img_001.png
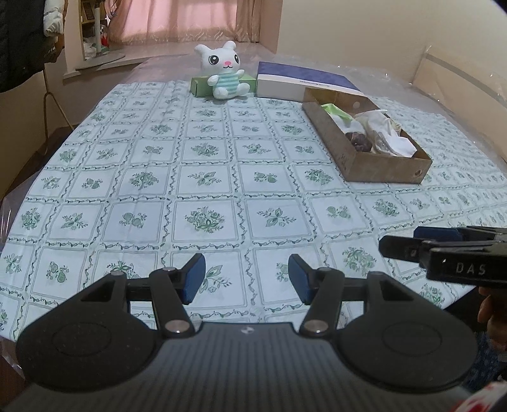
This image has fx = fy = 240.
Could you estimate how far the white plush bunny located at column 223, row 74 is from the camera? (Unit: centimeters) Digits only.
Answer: 58.3
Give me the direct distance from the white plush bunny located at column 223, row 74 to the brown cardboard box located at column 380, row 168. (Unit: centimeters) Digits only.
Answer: 46.7
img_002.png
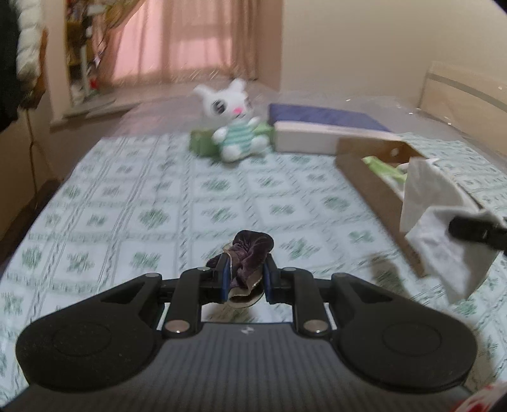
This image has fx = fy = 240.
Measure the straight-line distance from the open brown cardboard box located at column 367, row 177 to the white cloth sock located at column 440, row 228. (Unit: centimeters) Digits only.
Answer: 23.7
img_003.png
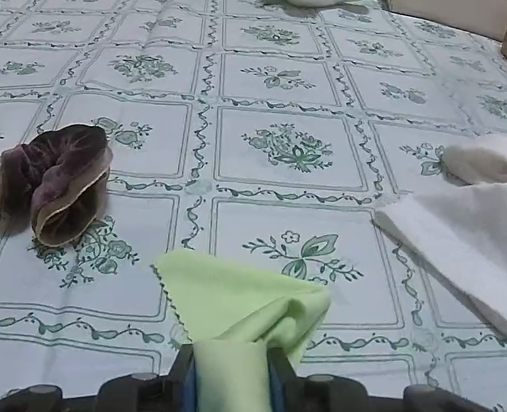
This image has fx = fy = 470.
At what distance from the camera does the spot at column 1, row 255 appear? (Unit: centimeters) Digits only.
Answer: 19.1
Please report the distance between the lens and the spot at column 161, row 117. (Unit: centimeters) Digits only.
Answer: 28.0
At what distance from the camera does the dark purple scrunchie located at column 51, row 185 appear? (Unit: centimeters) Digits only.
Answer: 18.2
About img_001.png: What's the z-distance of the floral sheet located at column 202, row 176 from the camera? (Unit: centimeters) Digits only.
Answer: 37.9
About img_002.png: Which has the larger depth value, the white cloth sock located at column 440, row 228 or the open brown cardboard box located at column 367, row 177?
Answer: open brown cardboard box
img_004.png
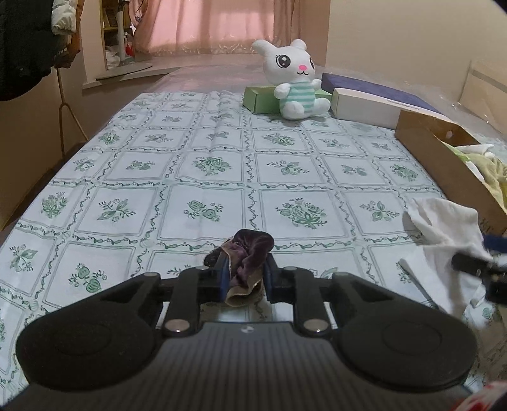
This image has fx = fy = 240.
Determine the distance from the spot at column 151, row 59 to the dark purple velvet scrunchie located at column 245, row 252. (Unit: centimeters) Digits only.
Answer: 199.9
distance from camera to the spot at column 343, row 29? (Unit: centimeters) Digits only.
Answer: 98.0
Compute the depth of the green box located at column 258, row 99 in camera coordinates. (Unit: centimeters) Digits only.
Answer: 44.9
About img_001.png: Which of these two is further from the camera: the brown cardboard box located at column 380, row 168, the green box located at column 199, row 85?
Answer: green box
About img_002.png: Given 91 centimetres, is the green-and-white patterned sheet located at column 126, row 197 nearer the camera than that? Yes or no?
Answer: yes
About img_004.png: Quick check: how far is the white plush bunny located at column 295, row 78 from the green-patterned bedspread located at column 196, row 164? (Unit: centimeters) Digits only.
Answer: 26.0
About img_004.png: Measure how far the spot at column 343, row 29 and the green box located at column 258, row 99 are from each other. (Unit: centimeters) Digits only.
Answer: 105.6
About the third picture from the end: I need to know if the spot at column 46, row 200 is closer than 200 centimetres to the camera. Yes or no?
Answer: yes
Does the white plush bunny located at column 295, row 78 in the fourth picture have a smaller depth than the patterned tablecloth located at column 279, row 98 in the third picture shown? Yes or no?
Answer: no
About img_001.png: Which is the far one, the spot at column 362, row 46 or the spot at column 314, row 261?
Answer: spot at column 362, row 46
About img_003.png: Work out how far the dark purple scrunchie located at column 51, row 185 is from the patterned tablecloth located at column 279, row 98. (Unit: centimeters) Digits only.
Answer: 17.7
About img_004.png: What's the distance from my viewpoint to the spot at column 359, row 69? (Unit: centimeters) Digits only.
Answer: 112.6
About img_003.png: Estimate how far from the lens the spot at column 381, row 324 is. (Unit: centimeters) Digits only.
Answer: 18.8
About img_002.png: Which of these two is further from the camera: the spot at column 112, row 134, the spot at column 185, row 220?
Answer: spot at column 112, row 134
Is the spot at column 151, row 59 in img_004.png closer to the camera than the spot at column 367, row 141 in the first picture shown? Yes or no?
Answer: no
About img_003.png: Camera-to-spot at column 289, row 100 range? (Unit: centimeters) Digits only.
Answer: 31.3
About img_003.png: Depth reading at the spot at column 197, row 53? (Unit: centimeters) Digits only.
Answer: 35.3
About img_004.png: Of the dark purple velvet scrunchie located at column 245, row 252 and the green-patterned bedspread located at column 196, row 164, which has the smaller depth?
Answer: dark purple velvet scrunchie
